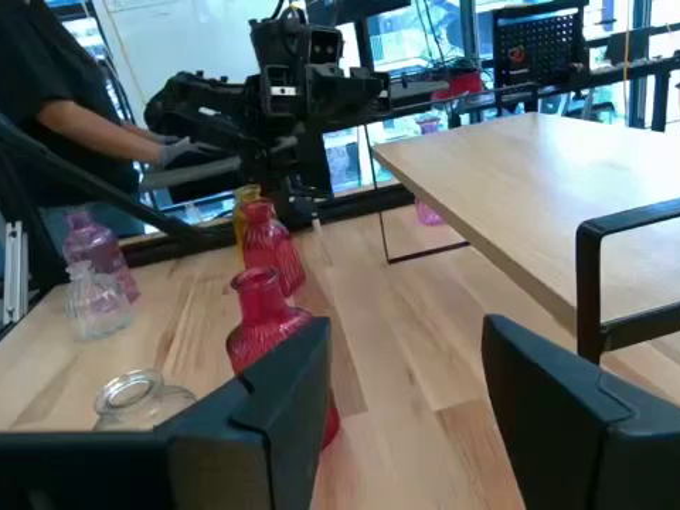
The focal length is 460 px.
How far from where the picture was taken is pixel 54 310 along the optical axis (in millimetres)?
639

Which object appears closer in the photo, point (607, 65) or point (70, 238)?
point (70, 238)

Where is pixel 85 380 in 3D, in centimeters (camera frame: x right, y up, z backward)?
(-24.7, -12.2, -45.9)

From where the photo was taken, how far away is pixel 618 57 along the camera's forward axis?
2595 mm

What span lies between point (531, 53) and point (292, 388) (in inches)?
101.79

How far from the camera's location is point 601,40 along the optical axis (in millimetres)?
2556

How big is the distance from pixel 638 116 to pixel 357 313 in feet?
11.470

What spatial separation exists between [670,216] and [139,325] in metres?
0.542

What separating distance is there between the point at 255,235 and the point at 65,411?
0.799 feet

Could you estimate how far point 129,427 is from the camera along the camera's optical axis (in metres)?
0.247

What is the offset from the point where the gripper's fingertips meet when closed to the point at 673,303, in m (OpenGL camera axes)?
(0.094, 0.002, -0.037)

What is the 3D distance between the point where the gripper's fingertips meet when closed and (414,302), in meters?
0.372

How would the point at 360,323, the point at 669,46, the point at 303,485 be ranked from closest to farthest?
the point at 303,485
the point at 360,323
the point at 669,46

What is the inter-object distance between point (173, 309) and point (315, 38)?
14.53 inches

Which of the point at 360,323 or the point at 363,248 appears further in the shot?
the point at 363,248

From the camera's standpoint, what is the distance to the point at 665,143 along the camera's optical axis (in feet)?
1.023

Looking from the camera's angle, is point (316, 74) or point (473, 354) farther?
point (316, 74)

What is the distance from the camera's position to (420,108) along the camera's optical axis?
45.55 inches

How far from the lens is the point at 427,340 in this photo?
1.334 feet

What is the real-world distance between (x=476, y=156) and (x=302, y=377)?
34.7cm

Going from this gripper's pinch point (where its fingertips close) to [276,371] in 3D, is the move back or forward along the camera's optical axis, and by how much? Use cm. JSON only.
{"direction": "back", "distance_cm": 3.2}

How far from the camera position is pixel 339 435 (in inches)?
12.78

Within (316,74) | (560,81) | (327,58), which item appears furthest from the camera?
(560,81)

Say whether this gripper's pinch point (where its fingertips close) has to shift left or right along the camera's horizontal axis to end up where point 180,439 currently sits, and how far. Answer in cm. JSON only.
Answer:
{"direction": "left", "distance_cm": 3.0}

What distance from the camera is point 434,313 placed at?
1.464 feet

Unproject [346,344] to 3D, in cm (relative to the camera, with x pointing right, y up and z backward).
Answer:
(0.7, -8.3, -42.8)

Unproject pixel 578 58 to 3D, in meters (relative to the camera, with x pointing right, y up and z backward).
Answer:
(1.238, 1.017, -2.297)
